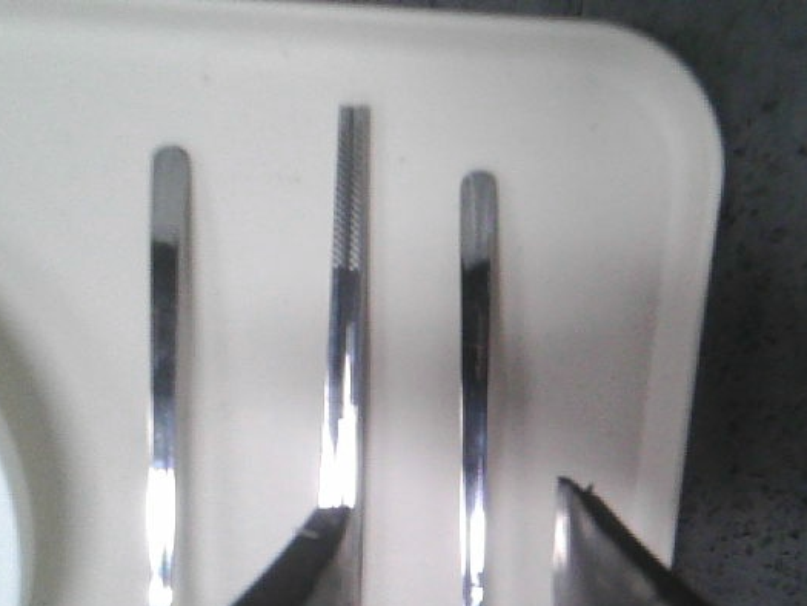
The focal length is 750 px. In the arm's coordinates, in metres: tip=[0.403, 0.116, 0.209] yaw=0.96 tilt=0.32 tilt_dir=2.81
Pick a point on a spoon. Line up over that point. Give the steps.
Spoon: pixel (478, 199)
Going straight down, the gripper lands at: (491, 451)
Error right in the image ≈ -0.002 m
Error up in the image ≈ 0.067 m
Image right, in the arm's axes = (cos(yaw), sin(yaw)) = (cos(0.96), sin(0.96)) = (0.574, 0.819)
Image up, in the arm's axes = (-sin(yaw), cos(yaw)) = (-0.819, 0.574)
Move = error right * image right + error up * image up = -0.002 * (0.574, 0.819) + 0.067 * (-0.819, 0.574) = (-0.056, 0.037) m
Goal = tip + move = (0.403, 0.116) + (-0.056, 0.037) = (0.347, 0.153) m
Distance to move = sqrt((-0.056)^2 + 0.037^2) = 0.067 m
Lined up before the move (within 0.02 m)? 0.067 >= 0.02, so no
